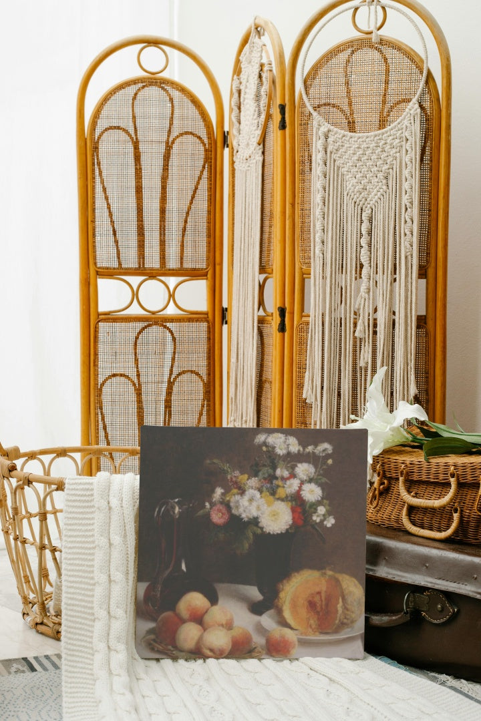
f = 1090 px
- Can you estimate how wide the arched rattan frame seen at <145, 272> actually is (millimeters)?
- ~408 mm.
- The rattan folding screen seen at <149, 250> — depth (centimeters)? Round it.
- ~321 cm.
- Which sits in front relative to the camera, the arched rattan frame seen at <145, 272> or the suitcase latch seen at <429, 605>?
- The suitcase latch.
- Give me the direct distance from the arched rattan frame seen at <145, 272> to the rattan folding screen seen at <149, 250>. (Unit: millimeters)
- ~67 mm.
